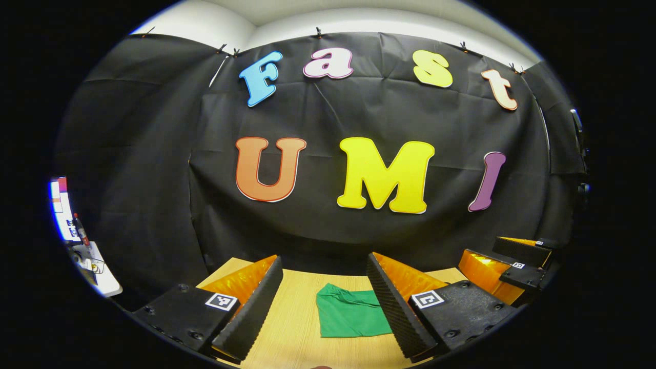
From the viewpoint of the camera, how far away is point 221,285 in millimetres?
75

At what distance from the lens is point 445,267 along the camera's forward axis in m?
0.587

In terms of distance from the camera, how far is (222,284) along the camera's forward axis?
0.076m
